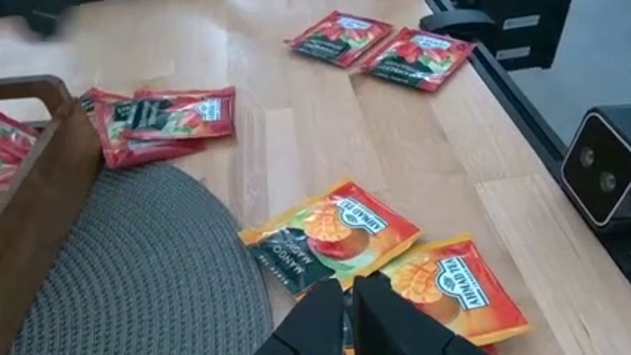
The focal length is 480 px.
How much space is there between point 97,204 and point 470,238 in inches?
8.49

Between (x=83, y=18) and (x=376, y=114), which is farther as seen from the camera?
(x=83, y=18)

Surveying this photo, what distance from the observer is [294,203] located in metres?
0.27

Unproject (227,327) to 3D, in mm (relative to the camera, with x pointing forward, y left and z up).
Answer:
(215, 41, -69)

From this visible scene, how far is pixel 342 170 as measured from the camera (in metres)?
0.29

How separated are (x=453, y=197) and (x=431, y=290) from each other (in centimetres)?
7.4

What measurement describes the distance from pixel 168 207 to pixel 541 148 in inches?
8.78

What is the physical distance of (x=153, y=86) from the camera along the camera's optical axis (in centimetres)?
39.0

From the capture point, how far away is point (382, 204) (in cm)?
25.9

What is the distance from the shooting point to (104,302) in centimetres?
23.1

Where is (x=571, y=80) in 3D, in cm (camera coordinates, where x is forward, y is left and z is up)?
(157.7, -81.5, 30.8)

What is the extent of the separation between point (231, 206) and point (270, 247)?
0.05 m

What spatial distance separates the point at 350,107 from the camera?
1.117 ft

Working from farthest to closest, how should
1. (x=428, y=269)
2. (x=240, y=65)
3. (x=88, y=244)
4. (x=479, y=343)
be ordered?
(x=240, y=65), (x=88, y=244), (x=428, y=269), (x=479, y=343)

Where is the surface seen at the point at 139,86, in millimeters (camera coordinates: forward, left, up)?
(392, 144, 74)

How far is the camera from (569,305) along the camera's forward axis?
0.21m

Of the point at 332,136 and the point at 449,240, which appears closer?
the point at 449,240

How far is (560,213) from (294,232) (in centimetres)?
13.8

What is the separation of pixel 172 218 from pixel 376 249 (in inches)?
4.69

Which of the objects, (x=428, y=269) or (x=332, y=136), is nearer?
(x=428, y=269)

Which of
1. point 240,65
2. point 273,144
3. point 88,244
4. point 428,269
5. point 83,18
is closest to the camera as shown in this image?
point 428,269

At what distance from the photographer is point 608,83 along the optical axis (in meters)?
1.54

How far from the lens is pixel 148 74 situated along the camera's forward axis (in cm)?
40.6
